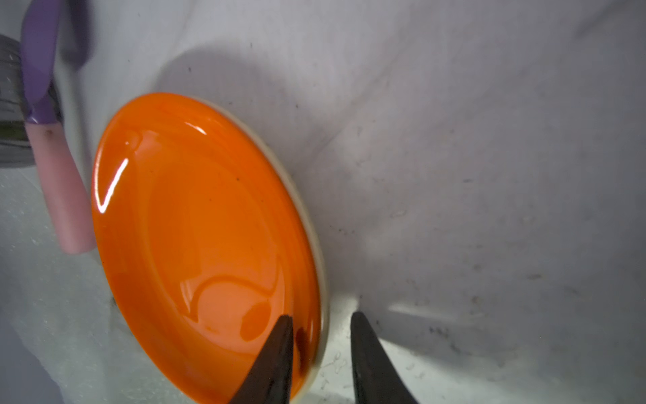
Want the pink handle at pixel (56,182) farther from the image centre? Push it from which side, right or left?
Right.
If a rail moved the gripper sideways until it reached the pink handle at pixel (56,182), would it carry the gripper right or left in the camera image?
Left.
